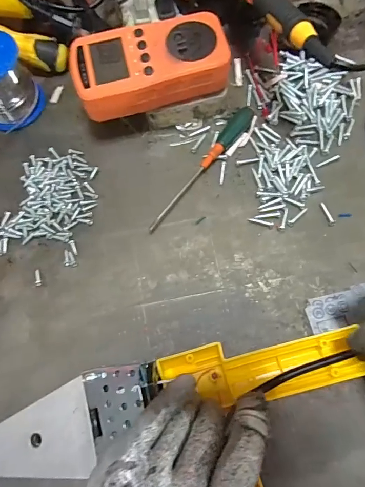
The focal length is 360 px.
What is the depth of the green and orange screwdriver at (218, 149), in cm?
32.6
